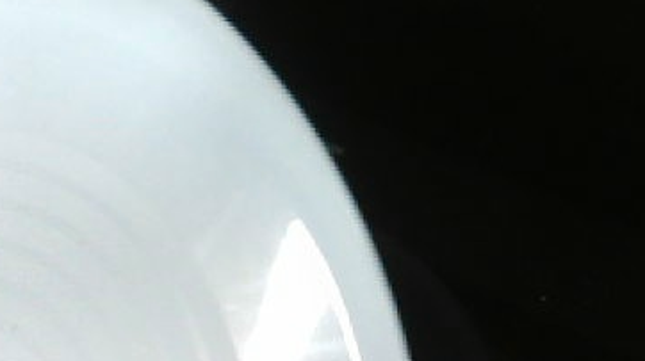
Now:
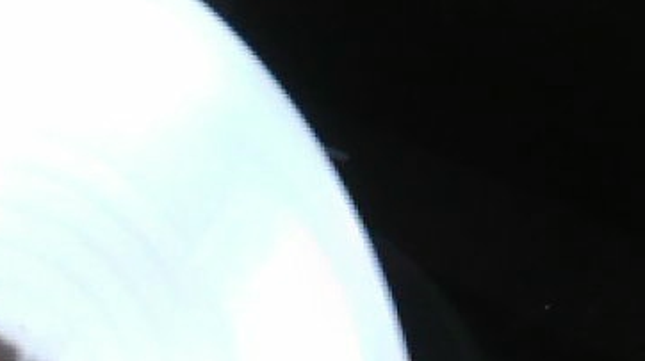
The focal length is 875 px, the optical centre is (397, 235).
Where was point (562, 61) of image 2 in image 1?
[557, 52]
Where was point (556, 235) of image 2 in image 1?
[552, 226]
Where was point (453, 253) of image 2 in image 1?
[449, 245]
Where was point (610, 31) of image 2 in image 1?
[605, 21]
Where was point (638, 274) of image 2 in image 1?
[635, 265]
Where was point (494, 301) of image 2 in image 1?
[490, 293]
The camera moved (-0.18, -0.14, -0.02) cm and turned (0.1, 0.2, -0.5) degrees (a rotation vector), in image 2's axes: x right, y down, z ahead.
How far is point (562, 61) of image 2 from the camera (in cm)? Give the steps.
In image 1: (557, 52)
Lens distortion: small
With the camera's turn undone = (557, 52) rotated by (-0.1, -0.2, 0.5) degrees = (555, 55)
Shift in x = 555 - 562 = -7 px, too small to triangulate
Estimated depth ≈ 21.6 cm
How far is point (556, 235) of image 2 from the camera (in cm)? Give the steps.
In image 1: (552, 226)
Lens distortion: small
With the camera's turn undone = (552, 226) rotated by (-0.1, -0.2, 0.5) degrees = (549, 229)
Shift in x = 549 - 556 = -7 px, too small to triangulate
Estimated depth ≈ 20.7 cm
